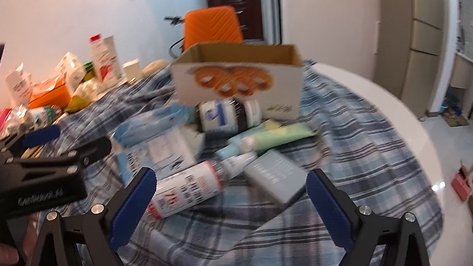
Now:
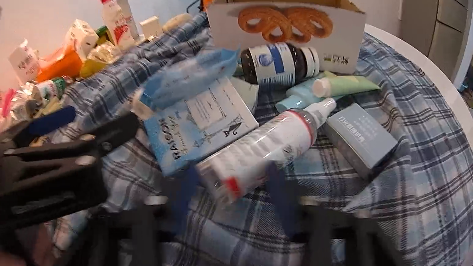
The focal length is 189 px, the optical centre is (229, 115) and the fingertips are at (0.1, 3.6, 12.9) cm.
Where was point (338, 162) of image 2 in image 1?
[261, 196]
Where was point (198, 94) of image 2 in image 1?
[155, 138]
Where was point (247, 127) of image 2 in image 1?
[186, 164]
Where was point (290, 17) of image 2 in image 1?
[236, 75]
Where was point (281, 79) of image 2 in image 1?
[224, 130]
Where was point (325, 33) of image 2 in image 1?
[267, 87]
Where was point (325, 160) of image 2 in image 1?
[250, 194]
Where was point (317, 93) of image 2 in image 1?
[243, 147]
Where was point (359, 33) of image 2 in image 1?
[298, 85]
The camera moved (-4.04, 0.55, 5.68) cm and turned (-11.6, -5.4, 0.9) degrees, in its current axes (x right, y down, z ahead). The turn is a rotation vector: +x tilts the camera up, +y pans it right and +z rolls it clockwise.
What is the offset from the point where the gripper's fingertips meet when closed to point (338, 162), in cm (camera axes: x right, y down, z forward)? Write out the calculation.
Same point in image 1: (261, 196)
Lens distortion: too large to triangulate
Depth ≈ 14.2 cm
Right of the camera ≈ 9.5 cm
Down from the camera ≈ 4.1 cm
Offset = (right, down, depth) - fingertips = (9.5, 4.1, 14.2) - (0.1, 3.6, 12.9) = (9.4, 0.5, 1.3) cm
Between the fingers? no
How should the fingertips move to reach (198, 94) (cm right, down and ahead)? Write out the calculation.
Same point in image 1: (155, 138)
Lens distortion: too large to triangulate
Depth ≈ 16.0 cm
Right of the camera = (x - centre x) * depth / focal length = (198 - 229) * 16.0 / 189 = -2.6 cm
Down from the camera = (y - centre y) * depth / focal length = (94 - 115) * 16.0 / 189 = -1.8 cm
Offset = (right, down, depth) - fingertips = (-2.6, -1.8, 16.0) - (0.1, 3.6, 12.9) = (-2.7, -5.4, 3.1) cm
Between the fingers? no
